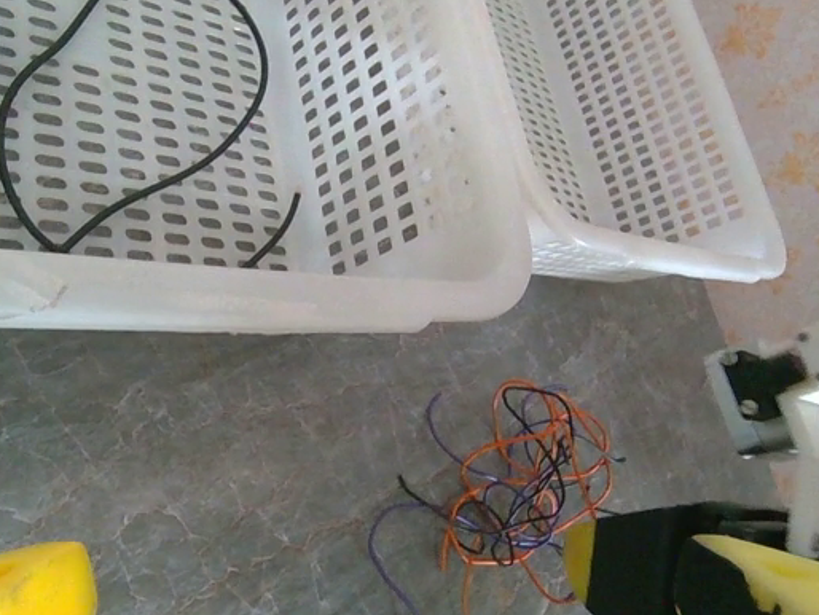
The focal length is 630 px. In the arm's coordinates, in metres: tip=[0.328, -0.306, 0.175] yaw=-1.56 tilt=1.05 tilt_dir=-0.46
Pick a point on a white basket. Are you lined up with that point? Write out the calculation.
White basket: pixel (641, 177)
Spot straight below the gripper: (95, 601)
Error right in the picture ≈ 0.321 m
Error up in the picture ≈ 0.292 m
Picture right, in the arm's axes = (cos(yaw), sin(yaw)) = (cos(-1.56), sin(-1.56)) = (0.011, -1.000)
Picture up, in the arm's axes = (-sin(yaw), cos(yaw)) = (1.000, 0.011)
Move = error right * picture right + error up * picture up = 0.321 * (0.011, -1.000) + 0.292 * (1.000, 0.011) = (0.296, -0.318) m
Target = tip + move = (0.328, -0.306) + (0.296, -0.318) = (0.624, -0.624) m
Distance to move = sqrt(0.296^2 + (-0.318)^2) = 0.434 m
Lined up (within 0.02 m)? 0.434 >= 0.02, so no
